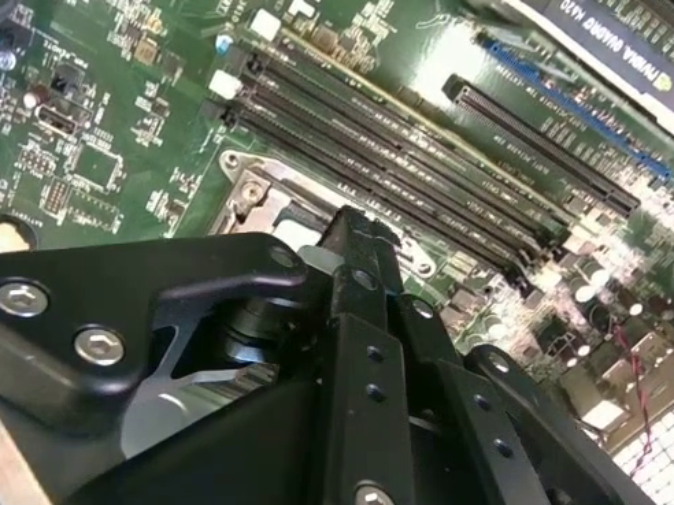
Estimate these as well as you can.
Give me the range from the camera to the point at 165,65. Answer in a sentence. -> It's about 19.6 centimetres away.
Let me know whether the point at 596,337 is farther from the camera than 40 centimetres. -> nope
Which one is closer up, the point at 478,304 or the point at 363,100? Answer in a sentence. -> It looks like the point at 363,100 is nearer.
Can you tell how far the point at 330,33 is from the camera? Tell me briefly. -> Estimated at 19.3 centimetres.
How far back from the lens is the point at 293,214? Answer in a sentence. -> The depth is 21.9 centimetres.
What's the camera's distance to the point at 333,97? Tell me briefly. -> Roughly 20.1 centimetres.
Calculate the distance from the point at 363,100 to the point at 165,65. Tell me briefly. -> ~7.3 centimetres
